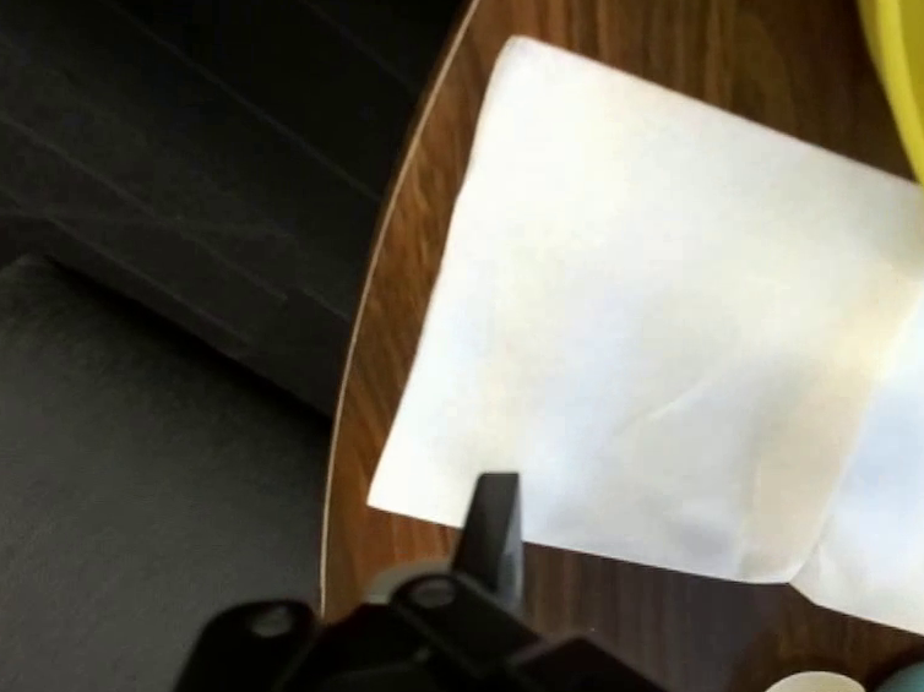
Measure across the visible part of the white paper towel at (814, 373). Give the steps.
Real size ≈ 12.2 cm
Endpoints: (754, 581), (874, 171)
Size in pixels = √((874 - 754)² + (581 - 171)²) = 427 px
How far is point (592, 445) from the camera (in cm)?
24.1
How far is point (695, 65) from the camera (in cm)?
20.9
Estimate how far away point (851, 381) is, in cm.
25.0
